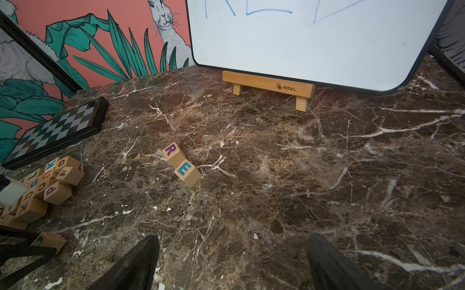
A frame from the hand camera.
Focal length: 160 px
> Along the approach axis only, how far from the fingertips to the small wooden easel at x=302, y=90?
8.9 in
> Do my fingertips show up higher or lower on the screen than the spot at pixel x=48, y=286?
higher
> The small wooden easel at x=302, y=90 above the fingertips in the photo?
yes
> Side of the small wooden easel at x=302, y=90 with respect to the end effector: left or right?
right
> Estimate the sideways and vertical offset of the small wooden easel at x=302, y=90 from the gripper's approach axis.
4.7 in right and 1.9 in up
